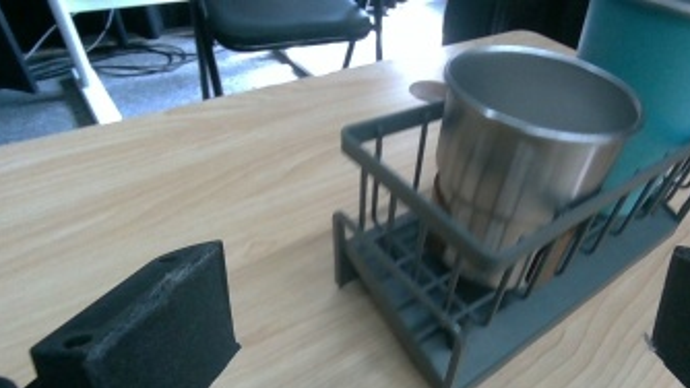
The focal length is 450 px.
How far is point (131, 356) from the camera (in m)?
0.06
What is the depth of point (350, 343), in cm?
23.5
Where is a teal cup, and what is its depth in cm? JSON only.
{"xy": [676, 71], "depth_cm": 18.9}
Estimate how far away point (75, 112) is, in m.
1.45
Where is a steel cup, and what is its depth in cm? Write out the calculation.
Pixel: (525, 155)
Endpoints: (439, 141), (614, 159)
Size in the image = sqrt((614 - 439)^2 + (159 - 141)^2) = 176 px
Physical size: about 6.4 cm
Depth = focal length * physical size / size in the image = 450 * 6.4 / 176 = 16.4 cm
